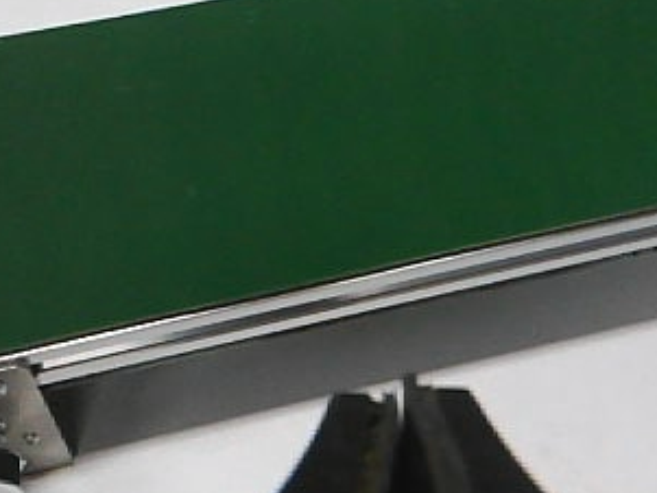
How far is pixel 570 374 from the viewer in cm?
40.1

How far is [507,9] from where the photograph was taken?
421mm

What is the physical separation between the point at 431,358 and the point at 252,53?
5.39 inches

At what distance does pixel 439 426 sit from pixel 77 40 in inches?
13.72

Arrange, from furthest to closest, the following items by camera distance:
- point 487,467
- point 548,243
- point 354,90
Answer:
1. point 354,90
2. point 548,243
3. point 487,467

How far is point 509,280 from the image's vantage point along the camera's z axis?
36.9cm

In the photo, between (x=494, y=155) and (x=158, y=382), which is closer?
(x=494, y=155)

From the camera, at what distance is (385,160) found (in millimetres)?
378

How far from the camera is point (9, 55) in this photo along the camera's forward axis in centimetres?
42.4

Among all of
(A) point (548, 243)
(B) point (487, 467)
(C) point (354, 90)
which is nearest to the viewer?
(B) point (487, 467)

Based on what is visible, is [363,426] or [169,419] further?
[169,419]

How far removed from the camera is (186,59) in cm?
41.6

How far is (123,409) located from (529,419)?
0.151 m

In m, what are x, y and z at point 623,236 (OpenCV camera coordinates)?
(0.101, -0.003, 0.361)

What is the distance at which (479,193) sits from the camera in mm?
366

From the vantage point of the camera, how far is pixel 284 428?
1.305 feet

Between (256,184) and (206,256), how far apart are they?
34 mm

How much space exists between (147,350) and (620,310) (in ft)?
0.606

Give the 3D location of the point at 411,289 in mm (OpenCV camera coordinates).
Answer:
(28, 14, 358)

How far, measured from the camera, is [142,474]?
390 mm

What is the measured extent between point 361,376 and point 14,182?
0.144 metres

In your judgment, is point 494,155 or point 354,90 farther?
point 354,90

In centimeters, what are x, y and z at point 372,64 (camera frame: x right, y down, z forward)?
(1.7, -7.0, 40.8)
